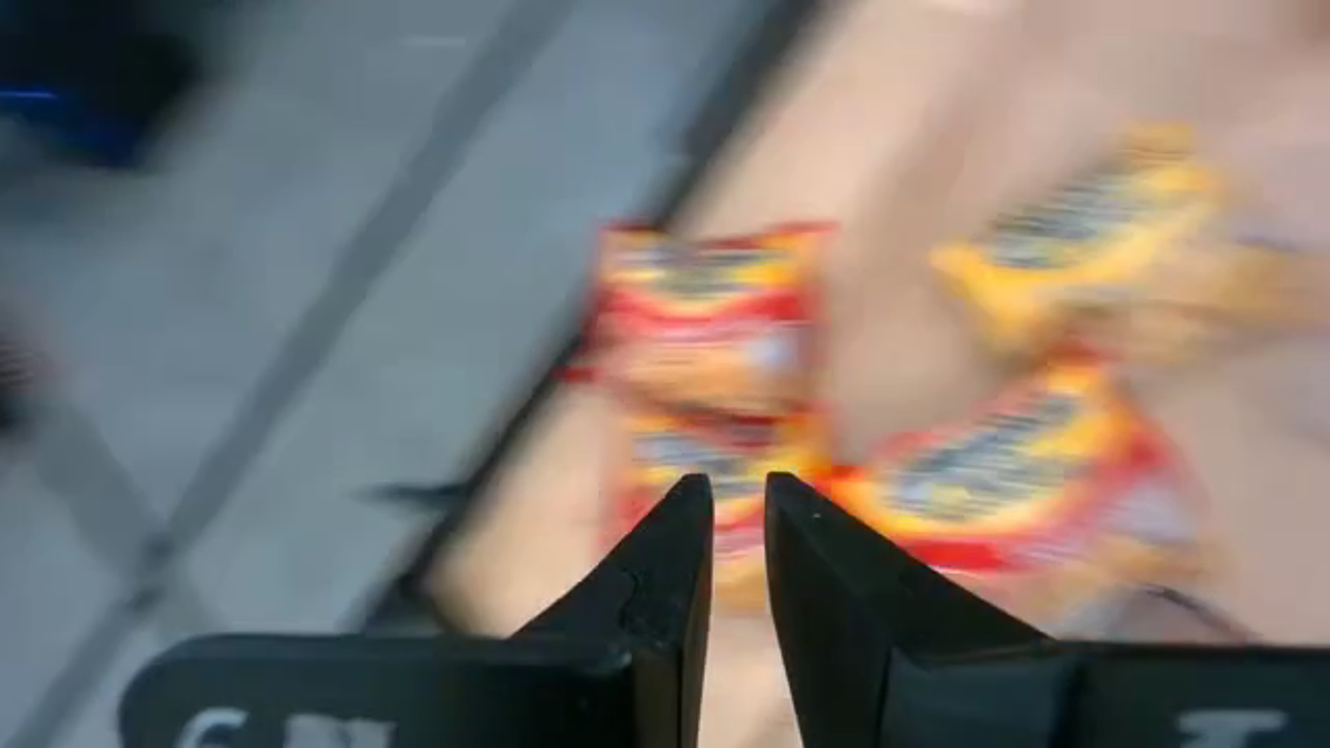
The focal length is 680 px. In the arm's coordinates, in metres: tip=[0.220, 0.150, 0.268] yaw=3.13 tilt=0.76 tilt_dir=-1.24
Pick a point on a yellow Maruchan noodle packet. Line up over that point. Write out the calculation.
Yellow Maruchan noodle packet: pixel (1027, 499)
Going straight down, the gripper lands at: (854, 590)
Offset right in the picture ≈ 0.082 m
Offset up in the picture ≈ 0.033 m
Picture right, in the arm's axes = (cos(yaw), sin(yaw)) = (cos(3.13), sin(3.13)) = (-1.000, 0.012)
Picture up, in the arm's axes = (-sin(yaw), cos(yaw)) = (-0.012, -1.000)
Move = offset right * picture right + offset up * picture up = 0.082 * (-1.000, 0.012) + 0.033 * (-0.012, -1.000) = (-0.082, -0.032) m
New position = tip + move = (0.220, 0.150) + (-0.082, -0.032) = (0.138, 0.118) m
Distance to move = sqrt((-0.082)^2 + (-0.032)^2) = 0.088 m
Already lined up (within 0.02 m)? 0.088 >= 0.02, so no
